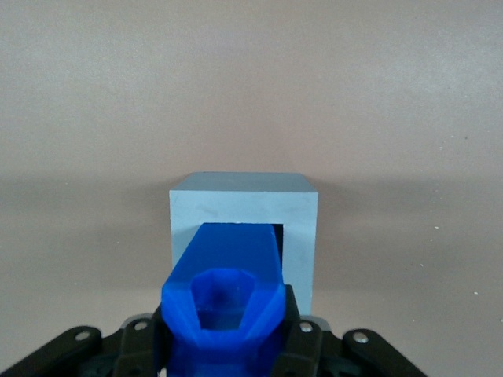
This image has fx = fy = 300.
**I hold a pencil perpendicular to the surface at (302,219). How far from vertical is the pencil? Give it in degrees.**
3

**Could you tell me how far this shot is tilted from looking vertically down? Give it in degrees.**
12

